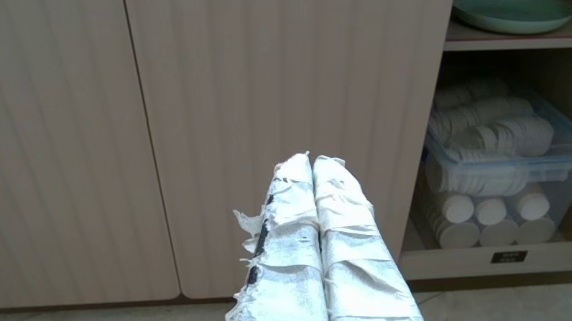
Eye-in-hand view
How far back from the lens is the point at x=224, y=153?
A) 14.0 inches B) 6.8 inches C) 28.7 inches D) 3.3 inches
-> C
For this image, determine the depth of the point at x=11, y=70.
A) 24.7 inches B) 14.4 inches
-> A
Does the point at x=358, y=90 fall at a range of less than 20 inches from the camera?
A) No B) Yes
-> A
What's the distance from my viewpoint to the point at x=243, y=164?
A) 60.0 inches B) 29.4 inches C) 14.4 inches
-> B
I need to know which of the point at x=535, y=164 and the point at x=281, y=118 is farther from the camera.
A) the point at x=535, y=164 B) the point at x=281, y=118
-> A
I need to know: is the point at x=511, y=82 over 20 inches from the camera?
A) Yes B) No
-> A
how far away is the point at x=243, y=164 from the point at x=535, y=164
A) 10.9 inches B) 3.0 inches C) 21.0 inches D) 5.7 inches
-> C
